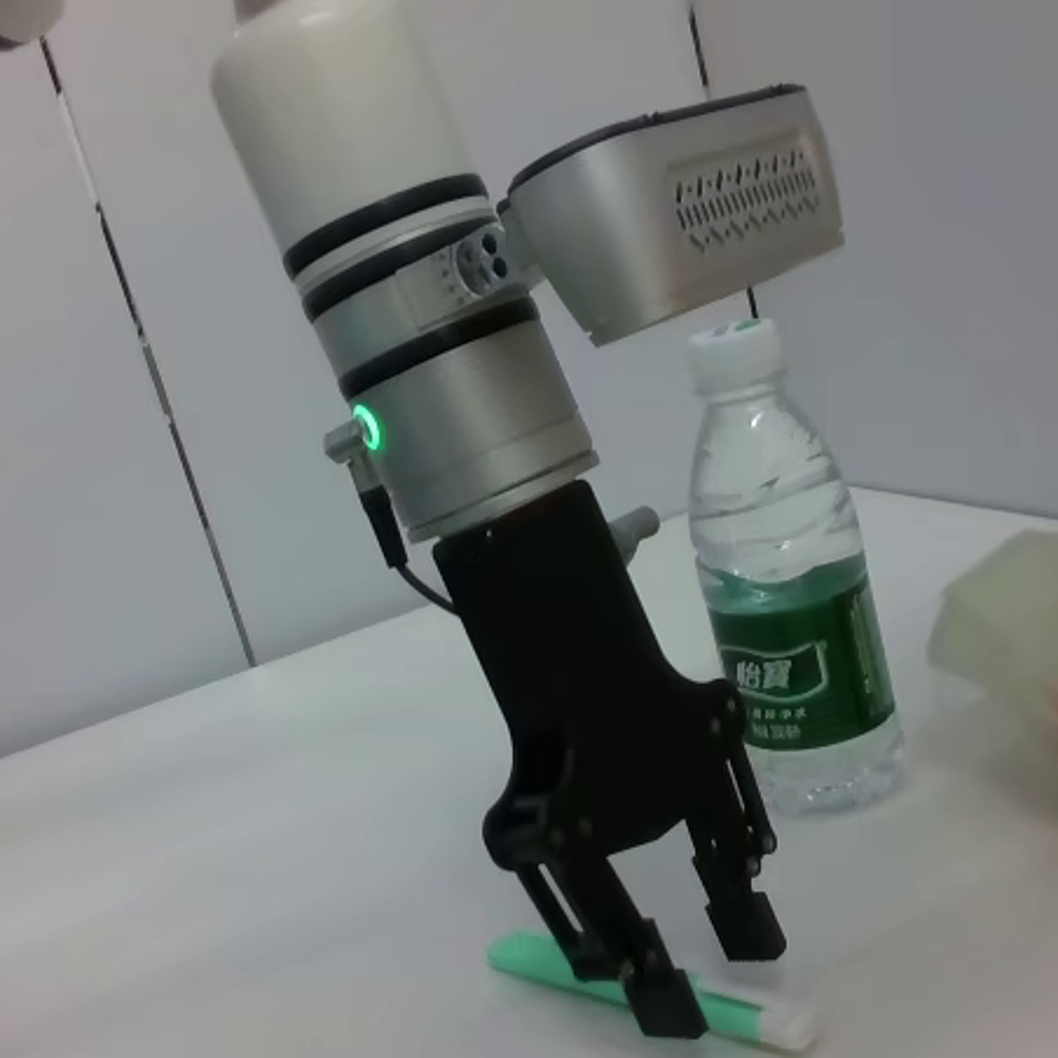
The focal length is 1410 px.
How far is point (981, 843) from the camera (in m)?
0.479
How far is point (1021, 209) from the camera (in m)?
0.736
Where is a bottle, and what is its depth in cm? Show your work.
Pixel: (775, 527)
Endpoints: (732, 325), (832, 809)
Apparent size = √((832 - 732)² + (809 - 325)²) = 494 px
Real size ≈ 17.9 cm
Depth = focal length · real size / apparent size = 1410 · 17.9 / 494 = 51.1 cm
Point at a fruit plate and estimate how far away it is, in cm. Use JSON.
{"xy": [1019, 614], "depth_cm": 55.5}
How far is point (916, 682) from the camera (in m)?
0.623
